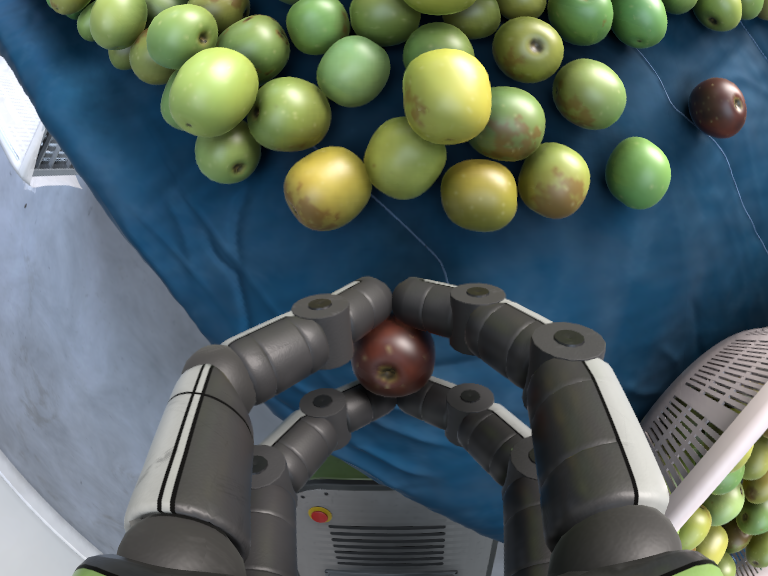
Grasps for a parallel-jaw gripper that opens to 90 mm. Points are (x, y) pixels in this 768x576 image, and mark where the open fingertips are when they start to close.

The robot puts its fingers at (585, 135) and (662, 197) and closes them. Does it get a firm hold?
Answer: Yes

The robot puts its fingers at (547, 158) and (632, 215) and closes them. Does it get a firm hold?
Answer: No

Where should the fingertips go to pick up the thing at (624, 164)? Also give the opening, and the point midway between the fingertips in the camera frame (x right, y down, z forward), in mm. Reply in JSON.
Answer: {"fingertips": [[615, 115], [627, 229]], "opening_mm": 53, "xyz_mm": [109, -53, 147]}

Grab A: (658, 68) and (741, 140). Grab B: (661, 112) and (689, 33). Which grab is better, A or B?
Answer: A

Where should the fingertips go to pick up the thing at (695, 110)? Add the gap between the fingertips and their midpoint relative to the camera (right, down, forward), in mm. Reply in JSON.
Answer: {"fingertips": [[683, 151], [717, 74]], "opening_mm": 57, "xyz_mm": [162, -90, 134]}

